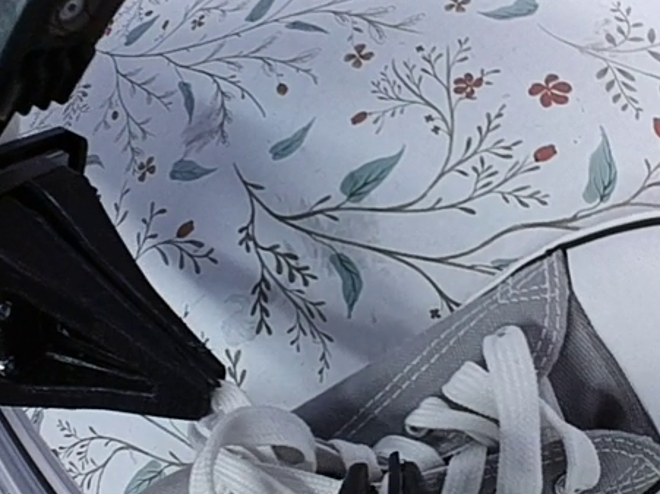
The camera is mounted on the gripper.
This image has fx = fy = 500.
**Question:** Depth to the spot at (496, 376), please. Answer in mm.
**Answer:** It's 108 mm away.

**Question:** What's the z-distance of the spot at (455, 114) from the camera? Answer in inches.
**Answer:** Close to 7.8 in.

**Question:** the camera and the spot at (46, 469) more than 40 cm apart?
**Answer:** nope

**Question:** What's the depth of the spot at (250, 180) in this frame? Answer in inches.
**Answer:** It's about 9.1 in away.

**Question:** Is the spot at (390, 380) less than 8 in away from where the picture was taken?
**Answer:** yep

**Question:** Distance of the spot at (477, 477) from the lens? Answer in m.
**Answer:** Roughly 0.105 m.

